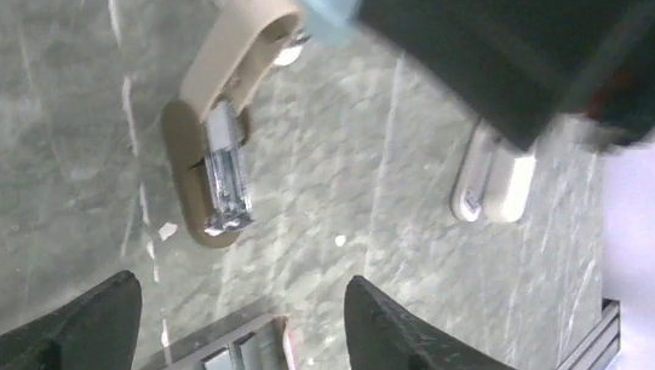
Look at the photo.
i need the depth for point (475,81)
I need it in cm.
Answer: Looks like 17.9 cm.
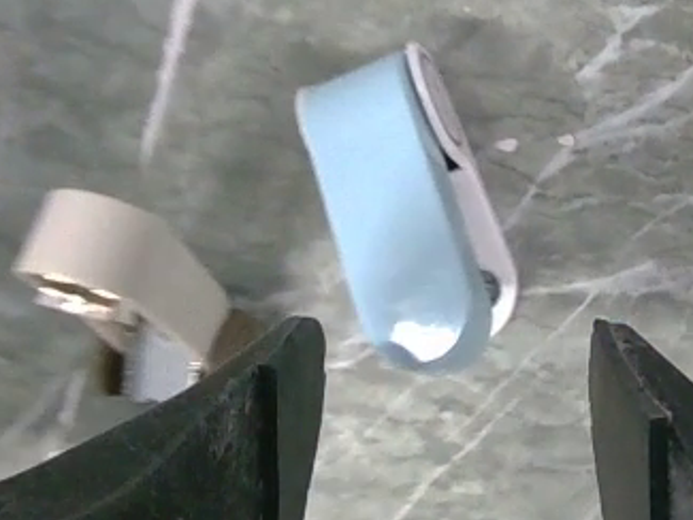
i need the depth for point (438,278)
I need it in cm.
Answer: Looks like 16.6 cm.
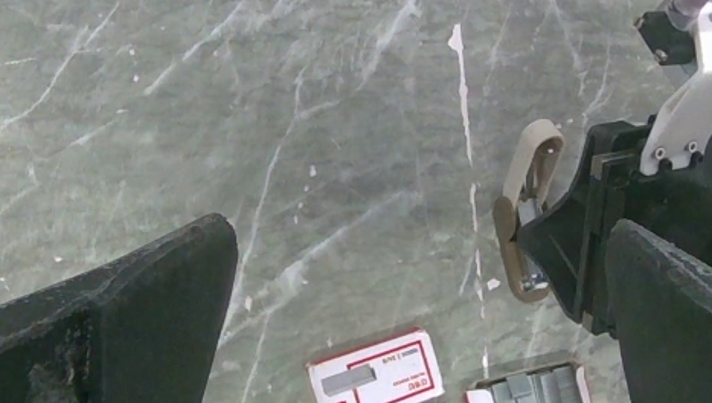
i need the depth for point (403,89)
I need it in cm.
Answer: Looks like 41.9 cm.
